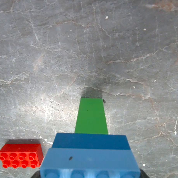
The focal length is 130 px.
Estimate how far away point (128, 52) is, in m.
0.16
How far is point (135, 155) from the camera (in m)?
0.23
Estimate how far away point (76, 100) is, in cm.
19.0
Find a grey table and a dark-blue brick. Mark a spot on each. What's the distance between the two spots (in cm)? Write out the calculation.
Grey table: at (168, 108), depth ~ 19.0 cm
Dark-blue brick: at (90, 141), depth ~ 10.3 cm
Offset in the image plane ~ 11.8 cm
Depth offset = 19.0 - 10.3 = 8.7 cm
Straight-line distance = sqrt(offset in the image plane**2 + depth offset**2) = sqrt(11.8**2 + 8.7**2) = 14.7 cm
